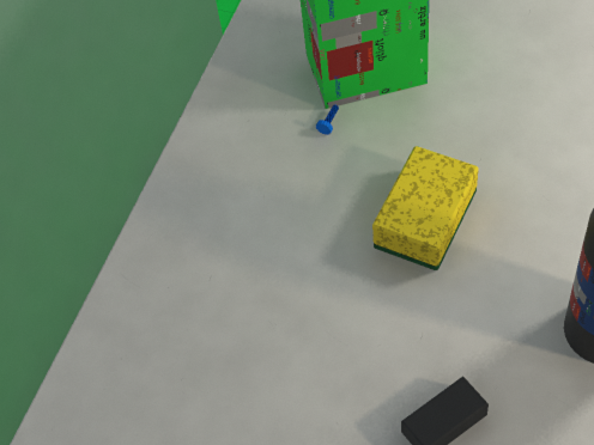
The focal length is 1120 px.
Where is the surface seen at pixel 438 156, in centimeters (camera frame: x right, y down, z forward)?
(11.3, -5.3, 88.5)

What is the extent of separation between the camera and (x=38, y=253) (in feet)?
5.100

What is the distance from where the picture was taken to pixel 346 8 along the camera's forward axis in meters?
0.869

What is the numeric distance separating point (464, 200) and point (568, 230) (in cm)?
8.8

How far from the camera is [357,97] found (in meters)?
0.961

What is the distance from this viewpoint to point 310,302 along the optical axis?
86.0 centimetres

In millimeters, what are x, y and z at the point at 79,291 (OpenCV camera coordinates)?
(-332, 105, 1710)

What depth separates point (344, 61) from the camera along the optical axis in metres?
0.919

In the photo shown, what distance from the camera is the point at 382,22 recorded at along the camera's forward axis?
0.891 meters

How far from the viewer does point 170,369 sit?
0.839m

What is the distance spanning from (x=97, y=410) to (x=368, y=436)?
0.200 m

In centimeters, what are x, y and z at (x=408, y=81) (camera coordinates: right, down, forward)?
(9.7, -12.2, 96.1)

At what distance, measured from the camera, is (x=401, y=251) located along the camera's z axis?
0.865 metres

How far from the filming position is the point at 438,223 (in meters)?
0.851
